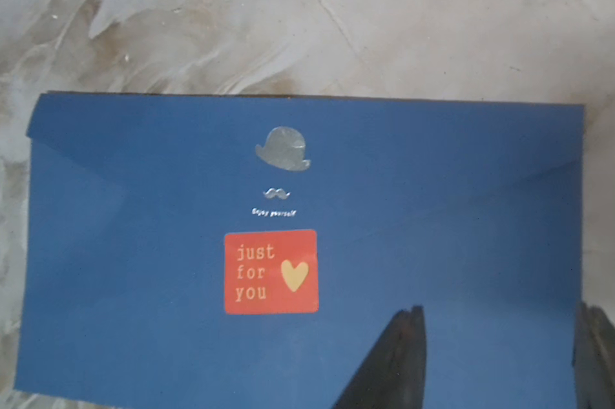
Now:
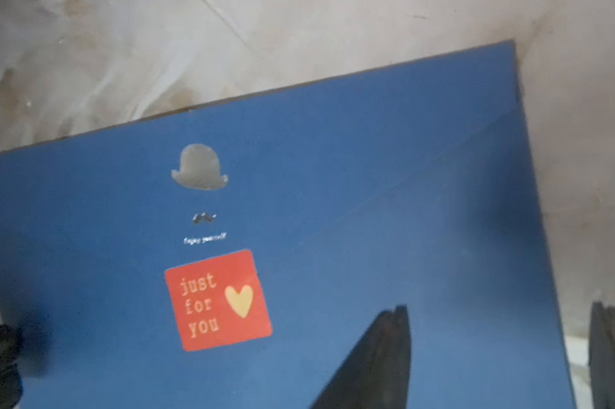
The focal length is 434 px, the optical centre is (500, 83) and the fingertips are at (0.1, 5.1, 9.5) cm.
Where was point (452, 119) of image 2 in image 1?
[523, 157]
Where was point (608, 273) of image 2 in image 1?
out of view
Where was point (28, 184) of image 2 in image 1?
[105, 128]
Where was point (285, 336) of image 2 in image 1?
[328, 316]
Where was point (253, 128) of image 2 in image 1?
[345, 126]
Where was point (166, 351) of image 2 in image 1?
[203, 309]
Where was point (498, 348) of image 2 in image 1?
[519, 360]
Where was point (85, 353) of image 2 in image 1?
[112, 297]
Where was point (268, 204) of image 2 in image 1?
[341, 194]
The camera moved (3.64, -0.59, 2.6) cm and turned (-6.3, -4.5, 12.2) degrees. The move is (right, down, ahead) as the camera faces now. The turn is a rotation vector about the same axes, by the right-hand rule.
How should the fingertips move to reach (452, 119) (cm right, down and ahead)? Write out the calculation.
In image 1: (523, 157)
Lens distortion: small
Corrected for the turn = (523, 157) rotated by (6.3, 4.5, -12.2) degrees = (567, 99)
Disparity in x = 567 − 452 = 115 px
Pixels from centre = 567 − 500 = 67 px
Depth = (focal length × move right − pixels from centre × move ahead) / disparity = (434 × 3.64 − 67 × 2.6) / 115 = (1579.76 − 174.2) / 115 = 1405.56 / 115 = 12.2 cm
Right of the camera = (x − centre x) × depth / focal length = (452 − 500) × 12.2 / 434 = -1.3 cm
Down from the camera = (y − centre y) × depth / focal length = (119 − 83) × 12.2 / 434 = 1.0 cm
From the fingertips = (right, down, depth) − fingertips = (-1.3, 1.0, 12.2) − (0.1, 5.1, 9.5) = (-1.4, -4.1, 2.7) cm
Would the fingertips close on that exact spot? no
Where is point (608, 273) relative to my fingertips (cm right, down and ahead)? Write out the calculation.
In image 1: out of view, so can't triangulate
Depth by eye ≈ 11.4 cm
Right of the camera ≈ 2.9 cm
Down from the camera ≈ 4.7 cm
From the fingertips = (right, down, depth) − fingertips = (2.9, 4.7, 11.4) − (0.1, 5.1, 9.5) = (2.8, -0.4, 1.9) cm
Would the fingertips close on that exact spot? no
